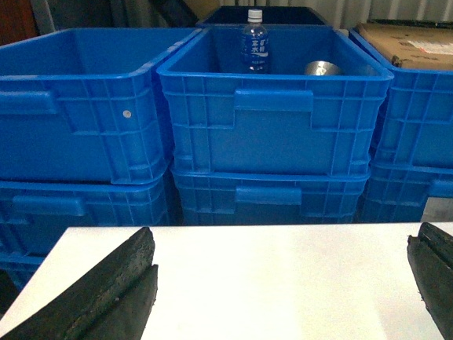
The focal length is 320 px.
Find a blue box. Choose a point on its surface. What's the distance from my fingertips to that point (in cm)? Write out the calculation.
Where the fingertips would meet: pixel (286, 231), depth ≈ 10.0 cm
Blue box: pixel (286, 122), depth ≈ 44.3 cm
Forward = object depth - fingertip depth = 44.3 - 10.0 = 34.3 cm
Right of the fingertips ≈ 3.0 cm
Down from the fingertips ≈ -7.5 cm
Straight-line distance = √(forward² + right² + down²) = √(34.3² + 3.0² + (-7.5)²) = 35.2 cm
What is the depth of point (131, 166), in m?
0.450
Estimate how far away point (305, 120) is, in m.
0.442
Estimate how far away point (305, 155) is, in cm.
47.4
